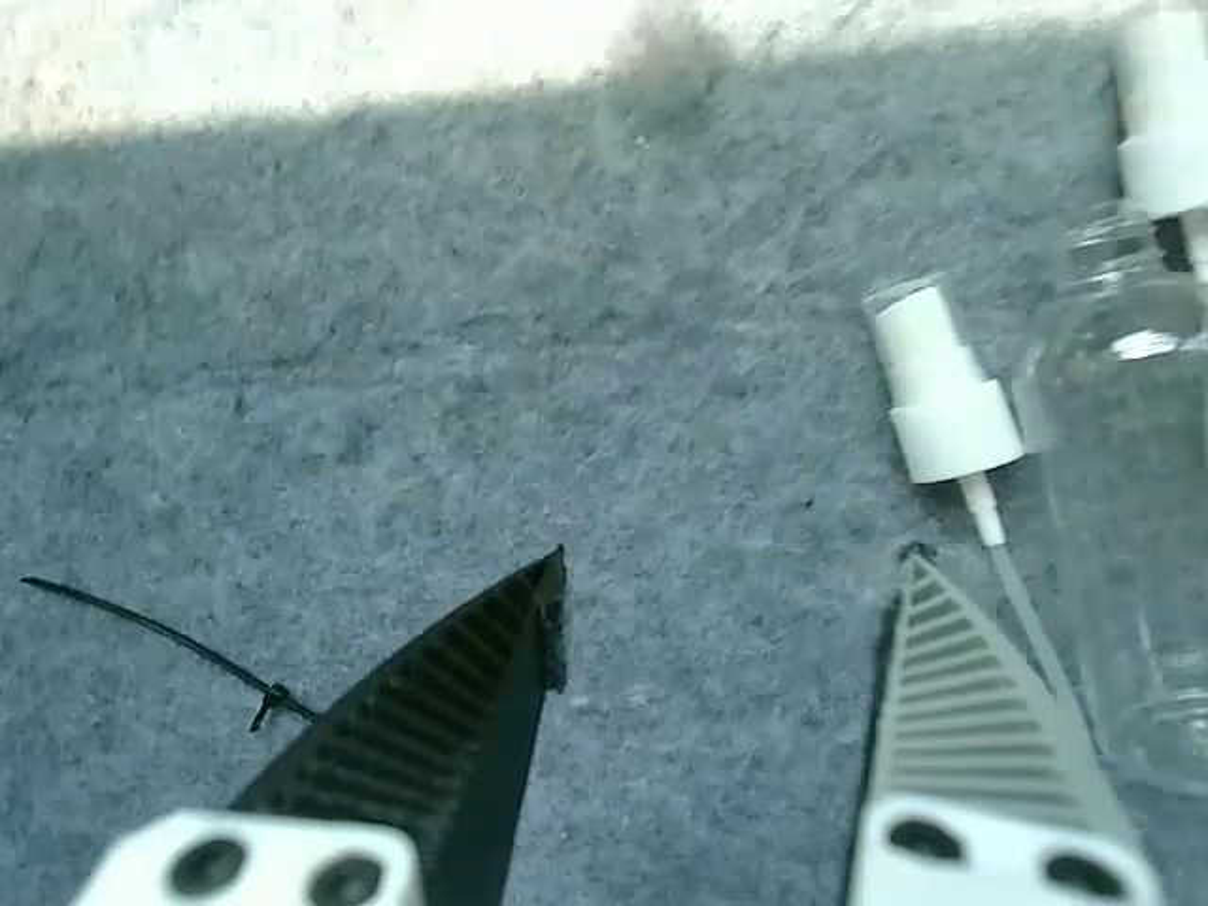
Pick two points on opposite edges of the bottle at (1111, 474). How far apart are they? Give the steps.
True size ≈ 11.9 cm
Edges: (1111, 210), (1111, 759)
Size in pixels = 759 − 210 = 549 px
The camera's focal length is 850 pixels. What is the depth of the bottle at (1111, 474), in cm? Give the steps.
Distance = focal length × true size ÷ size in pixels = 850 × 11.9 ÷ 549 = 18.4 cm
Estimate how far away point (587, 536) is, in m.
0.203
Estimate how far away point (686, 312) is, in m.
0.192
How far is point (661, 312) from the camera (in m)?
0.193
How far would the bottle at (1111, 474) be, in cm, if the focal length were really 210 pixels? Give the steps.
Distance = focal length × true size ÷ size in pixels = 210 × 11.9 ÷ 549 = 4.6 cm
